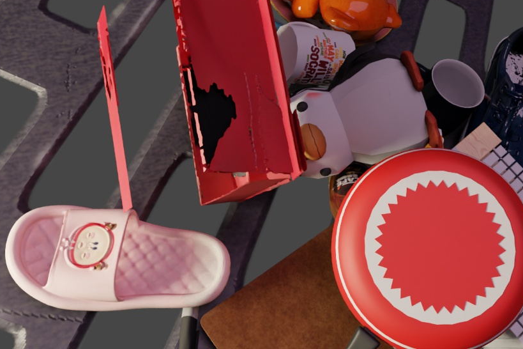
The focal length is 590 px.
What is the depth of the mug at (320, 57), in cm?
78.8
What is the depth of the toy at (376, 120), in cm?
69.6
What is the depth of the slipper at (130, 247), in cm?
60.1
